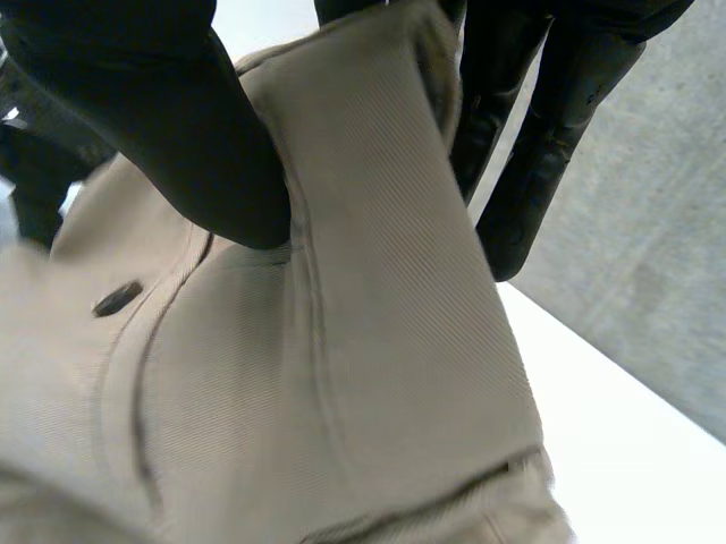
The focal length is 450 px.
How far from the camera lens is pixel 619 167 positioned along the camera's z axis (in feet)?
1.801

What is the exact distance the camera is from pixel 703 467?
449 mm

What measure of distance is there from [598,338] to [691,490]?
199 mm

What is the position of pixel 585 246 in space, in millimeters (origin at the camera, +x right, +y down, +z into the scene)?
(298, -29, 584)

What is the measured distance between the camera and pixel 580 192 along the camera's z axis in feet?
1.918

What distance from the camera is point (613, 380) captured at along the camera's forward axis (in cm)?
53.1

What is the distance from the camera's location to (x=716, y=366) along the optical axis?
1.607ft

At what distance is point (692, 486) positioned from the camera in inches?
16.69

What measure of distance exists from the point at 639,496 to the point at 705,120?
39.9cm

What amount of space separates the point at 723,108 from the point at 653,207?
0.390 feet

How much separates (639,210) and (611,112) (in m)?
0.126

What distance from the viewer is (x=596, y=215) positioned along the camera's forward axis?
572 millimetres

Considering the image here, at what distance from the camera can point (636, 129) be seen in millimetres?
532

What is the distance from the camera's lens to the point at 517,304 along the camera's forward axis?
2.035 ft

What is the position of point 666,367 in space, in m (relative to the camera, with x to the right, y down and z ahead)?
(0.365, 0.118, 0.525)

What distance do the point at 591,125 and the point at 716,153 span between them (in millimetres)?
140

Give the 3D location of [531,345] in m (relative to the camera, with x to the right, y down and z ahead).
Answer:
(0.213, 0.095, 0.550)

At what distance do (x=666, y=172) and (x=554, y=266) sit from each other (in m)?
0.173
